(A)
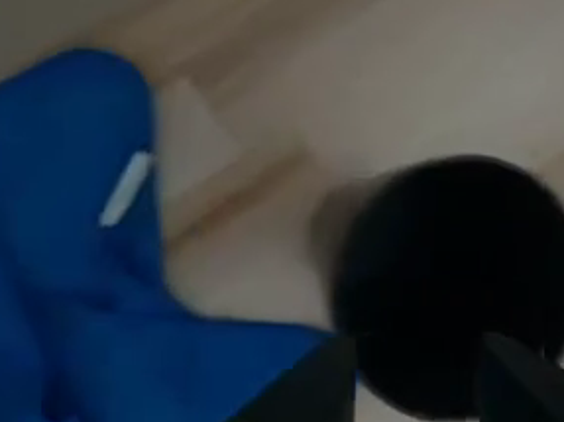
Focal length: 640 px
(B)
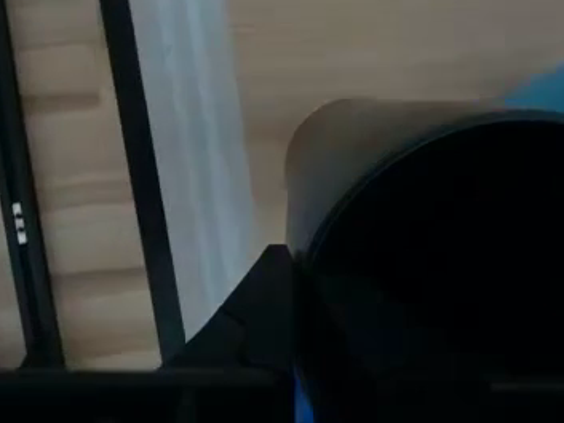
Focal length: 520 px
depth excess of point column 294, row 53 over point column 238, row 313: 17.0 centimeters
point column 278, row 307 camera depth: 7.7 centimeters
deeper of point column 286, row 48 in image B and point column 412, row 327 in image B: point column 286, row 48 in image B
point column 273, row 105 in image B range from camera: 24.6 centimeters
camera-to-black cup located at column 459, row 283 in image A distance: 18.2 centimeters
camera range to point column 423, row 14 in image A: 29.8 centimeters
